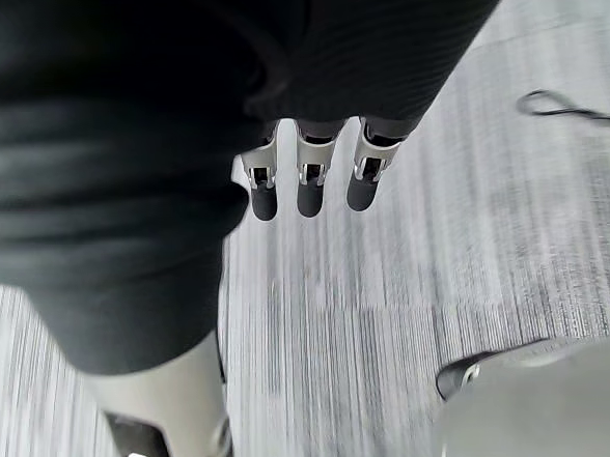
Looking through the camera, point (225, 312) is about 69 centimeters away.
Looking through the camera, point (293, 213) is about 68 centimeters away.
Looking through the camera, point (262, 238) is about 69 centimeters away.
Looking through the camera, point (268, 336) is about 65 centimeters away.
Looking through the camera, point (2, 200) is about 6 centimeters away.
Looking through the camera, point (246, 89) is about 5 centimeters away.
